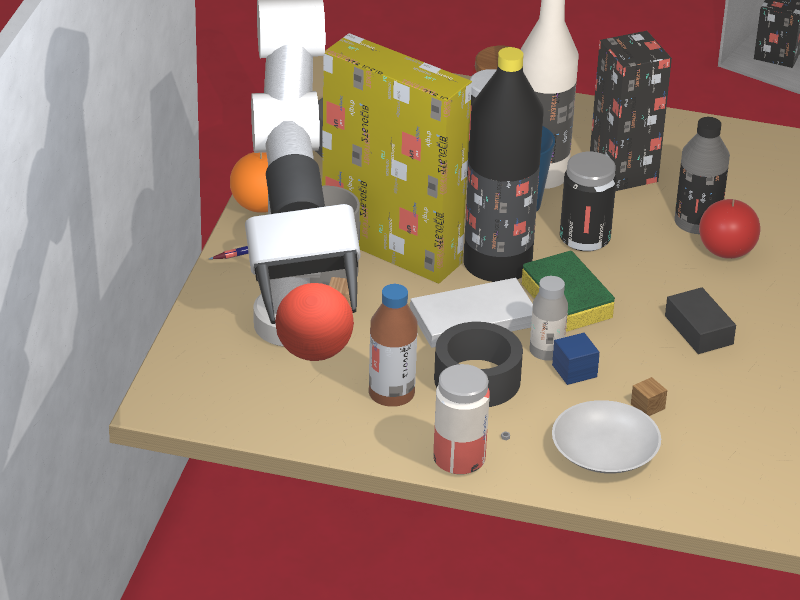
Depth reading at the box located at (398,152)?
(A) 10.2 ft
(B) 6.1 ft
A
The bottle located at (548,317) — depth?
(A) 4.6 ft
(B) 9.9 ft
B
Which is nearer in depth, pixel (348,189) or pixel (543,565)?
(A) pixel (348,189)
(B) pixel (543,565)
A
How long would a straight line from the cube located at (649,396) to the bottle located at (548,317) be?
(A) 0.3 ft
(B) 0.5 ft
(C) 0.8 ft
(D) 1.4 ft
B
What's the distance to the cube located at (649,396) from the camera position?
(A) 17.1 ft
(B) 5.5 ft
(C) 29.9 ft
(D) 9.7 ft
D
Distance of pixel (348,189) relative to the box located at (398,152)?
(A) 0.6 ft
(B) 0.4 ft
B
